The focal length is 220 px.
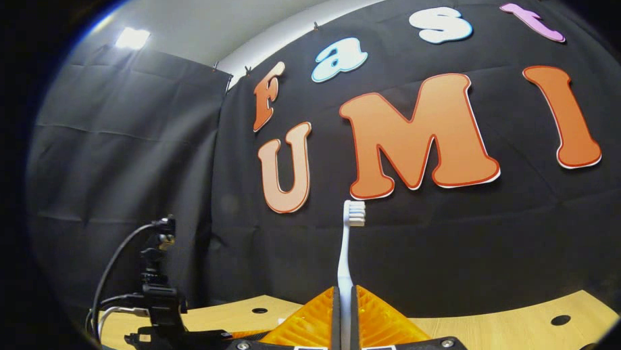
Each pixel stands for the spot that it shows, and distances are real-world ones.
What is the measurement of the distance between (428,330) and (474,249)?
0.849 feet

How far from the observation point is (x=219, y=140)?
107.4 cm

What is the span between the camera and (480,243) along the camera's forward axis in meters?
0.32

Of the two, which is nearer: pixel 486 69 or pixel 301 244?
pixel 486 69

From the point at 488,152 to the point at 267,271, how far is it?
839 millimetres

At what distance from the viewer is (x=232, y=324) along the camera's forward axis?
49.5 cm

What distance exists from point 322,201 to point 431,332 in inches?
19.80

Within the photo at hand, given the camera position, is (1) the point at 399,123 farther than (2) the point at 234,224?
No

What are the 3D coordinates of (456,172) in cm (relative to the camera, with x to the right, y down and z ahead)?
(29.7, -1.1, 37.1)

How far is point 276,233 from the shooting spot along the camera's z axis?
2.436 feet

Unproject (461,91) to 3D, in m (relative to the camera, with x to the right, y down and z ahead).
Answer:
(0.328, -0.226, 0.367)

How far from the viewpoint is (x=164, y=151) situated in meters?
0.86

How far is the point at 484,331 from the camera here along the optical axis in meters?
0.22

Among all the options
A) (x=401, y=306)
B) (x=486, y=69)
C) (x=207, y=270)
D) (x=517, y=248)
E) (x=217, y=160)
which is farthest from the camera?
(x=217, y=160)

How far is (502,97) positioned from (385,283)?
586 mm

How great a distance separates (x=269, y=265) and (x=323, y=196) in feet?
1.32

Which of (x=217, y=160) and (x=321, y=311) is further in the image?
(x=217, y=160)

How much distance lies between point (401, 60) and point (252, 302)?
3.510ft

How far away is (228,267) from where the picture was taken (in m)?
0.88

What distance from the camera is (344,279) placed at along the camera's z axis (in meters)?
0.14

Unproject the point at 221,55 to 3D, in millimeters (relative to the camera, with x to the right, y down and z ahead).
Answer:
(-923, -1334, 1695)

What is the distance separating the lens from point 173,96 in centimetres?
90.4

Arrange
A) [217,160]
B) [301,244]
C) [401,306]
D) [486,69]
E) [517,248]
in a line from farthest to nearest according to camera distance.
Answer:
[217,160] > [301,244] > [401,306] > [486,69] > [517,248]
